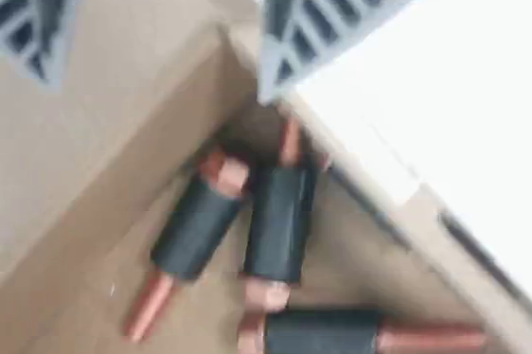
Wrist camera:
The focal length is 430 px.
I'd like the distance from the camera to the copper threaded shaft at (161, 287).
20.3 cm or so.
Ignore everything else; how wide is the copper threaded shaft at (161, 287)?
Best guess: 1.1 cm.
